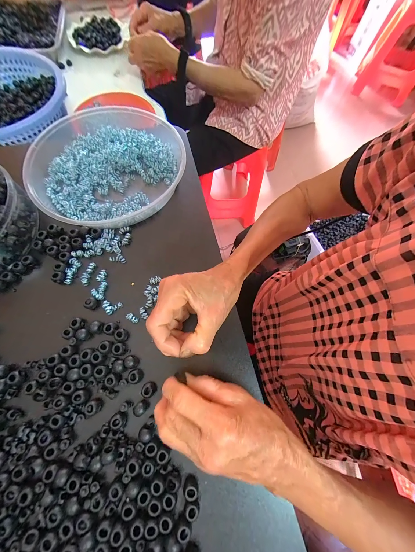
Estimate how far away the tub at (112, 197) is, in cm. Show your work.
Opposite edges: (23, 167), (185, 167)
Real size ≈ 26.1 cm
Size in pixels = 185 − 23 = 162 px
Focal length ≈ 210 px
Distance = focal length × real size ÷ size in pixels = 210 × 26.1 ÷ 162 = 33.8 cm
